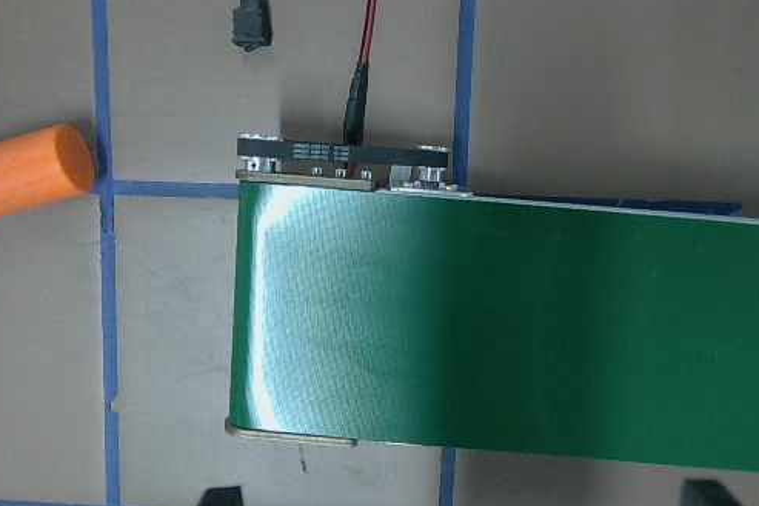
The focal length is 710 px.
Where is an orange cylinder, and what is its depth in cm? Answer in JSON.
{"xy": [43, 166], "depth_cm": 44.1}
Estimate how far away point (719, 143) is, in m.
0.47
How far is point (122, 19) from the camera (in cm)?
46.7
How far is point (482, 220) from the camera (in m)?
0.41
